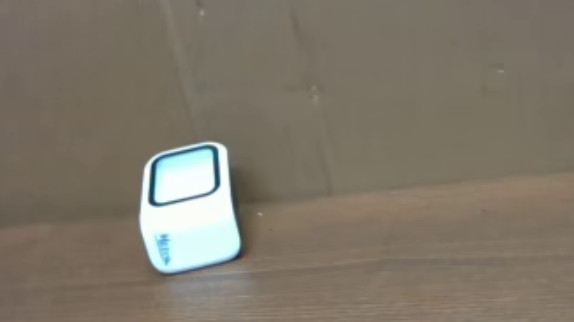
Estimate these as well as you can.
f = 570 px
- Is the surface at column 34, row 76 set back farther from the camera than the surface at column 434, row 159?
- Yes.
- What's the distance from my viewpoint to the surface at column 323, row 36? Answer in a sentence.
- The distance from the camera to the surface at column 323, row 36 is 594 millimetres.
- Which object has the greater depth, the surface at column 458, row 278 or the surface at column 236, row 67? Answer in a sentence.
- In this photo, of the surface at column 458, row 278 and the surface at column 236, row 67, the more distant one is the surface at column 236, row 67.
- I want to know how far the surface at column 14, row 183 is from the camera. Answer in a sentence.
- The estimated depth of the surface at column 14, row 183 from the camera is 795 millimetres.
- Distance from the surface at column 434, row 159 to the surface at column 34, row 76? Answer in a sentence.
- The actual distance between the surface at column 34, row 76 and the surface at column 434, row 159 is close to 481 millimetres.
